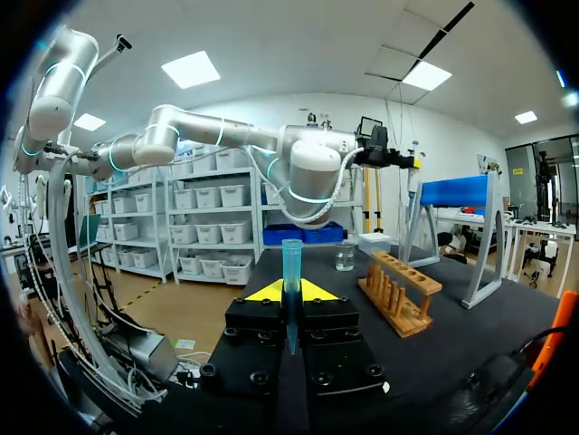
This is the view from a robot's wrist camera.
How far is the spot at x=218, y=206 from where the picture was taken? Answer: 7.0 ft
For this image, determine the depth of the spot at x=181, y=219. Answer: 8.2 ft
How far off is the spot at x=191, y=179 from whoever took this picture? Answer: 7.8 ft
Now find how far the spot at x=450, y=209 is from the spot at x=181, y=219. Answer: 12.0 ft
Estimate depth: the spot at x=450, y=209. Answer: 5.7 ft
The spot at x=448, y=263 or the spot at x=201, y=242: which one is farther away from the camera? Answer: The spot at x=201, y=242
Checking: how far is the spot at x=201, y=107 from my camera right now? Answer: 8.2 ft
